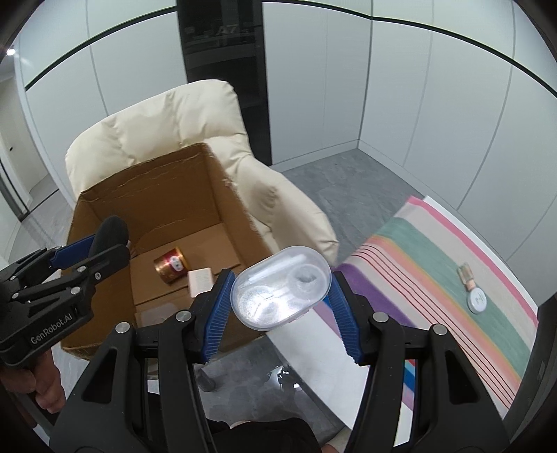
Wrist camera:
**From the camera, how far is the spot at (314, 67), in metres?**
I'd estimate 0.935 metres.

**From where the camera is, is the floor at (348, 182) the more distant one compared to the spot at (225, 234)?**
yes

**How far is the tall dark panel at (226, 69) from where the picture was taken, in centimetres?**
76.1 centimetres, roughly.

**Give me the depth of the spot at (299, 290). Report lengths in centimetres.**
10.9 centimetres from the camera.

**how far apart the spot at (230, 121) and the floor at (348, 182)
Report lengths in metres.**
~0.944 metres

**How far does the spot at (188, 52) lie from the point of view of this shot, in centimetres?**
It's 61.9 centimetres away.

